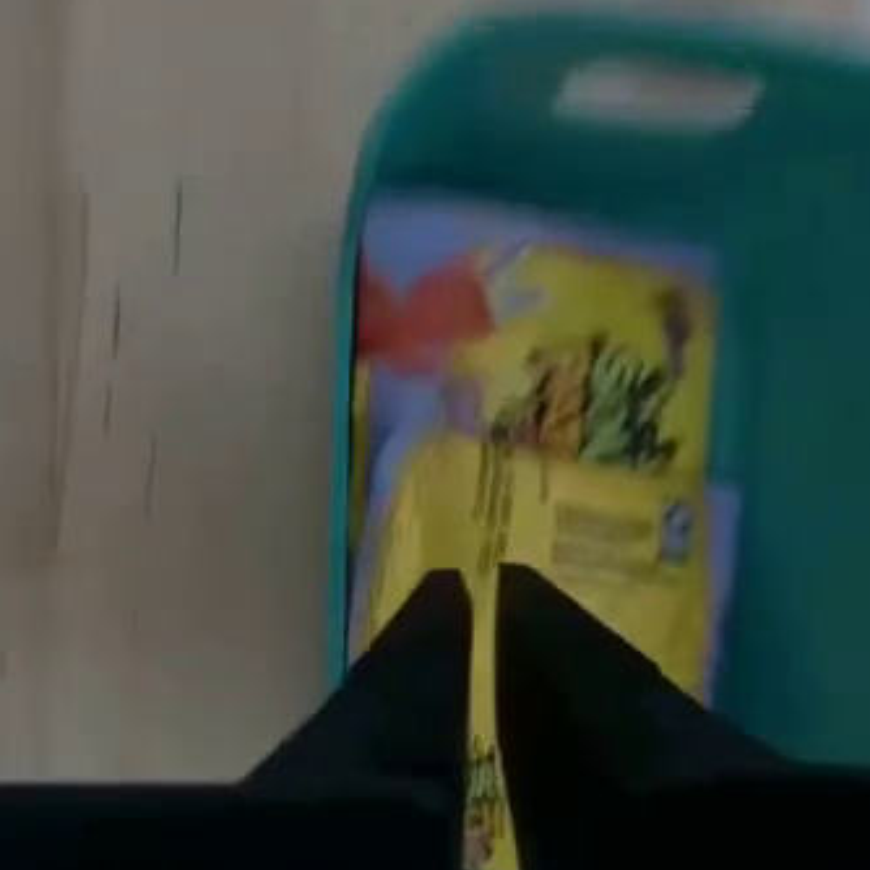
I need the approach-axis distance from the fingertips to the teal bin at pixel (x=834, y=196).
Answer:
0.059 metres
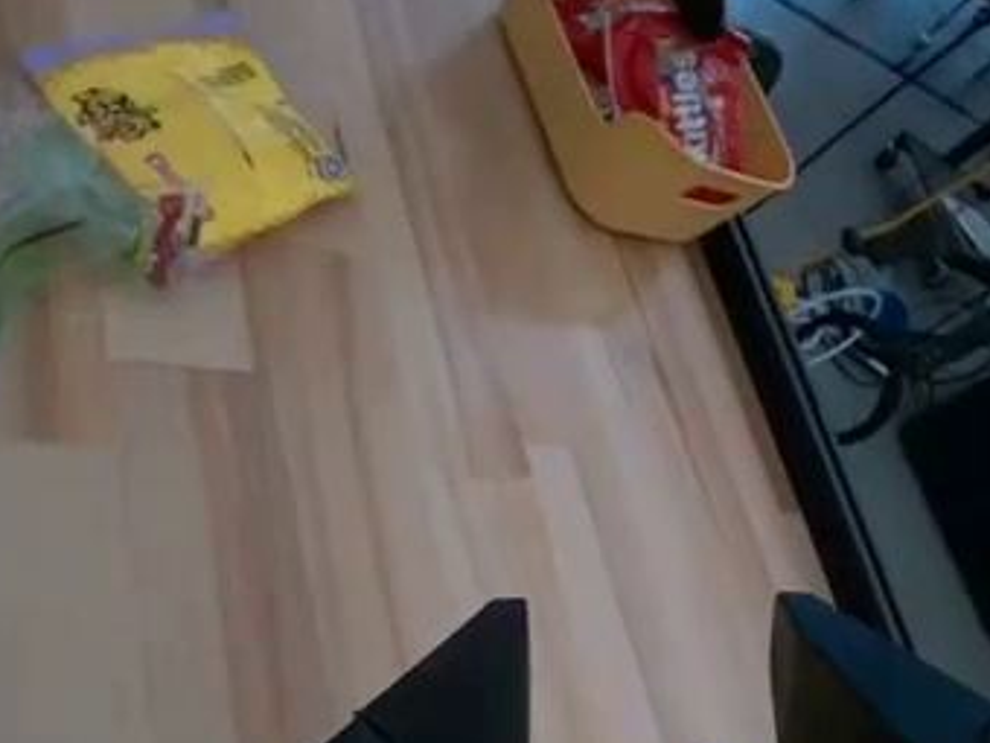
I need the approach-axis distance from the fingertips to the yellow packet at pixel (x=170, y=100).
Answer:
0.215 metres
